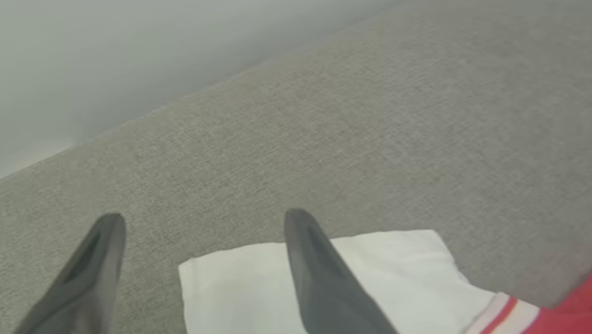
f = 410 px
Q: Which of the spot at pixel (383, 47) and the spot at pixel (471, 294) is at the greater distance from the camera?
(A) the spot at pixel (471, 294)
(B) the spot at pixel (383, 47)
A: B
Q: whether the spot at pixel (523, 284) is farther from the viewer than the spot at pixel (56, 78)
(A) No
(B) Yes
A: A
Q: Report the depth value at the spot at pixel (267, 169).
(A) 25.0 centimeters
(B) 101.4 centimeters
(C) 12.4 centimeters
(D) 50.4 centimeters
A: A
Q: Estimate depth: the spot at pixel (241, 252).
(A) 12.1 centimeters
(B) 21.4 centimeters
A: B
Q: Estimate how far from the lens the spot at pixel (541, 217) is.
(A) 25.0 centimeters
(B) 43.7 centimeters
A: A
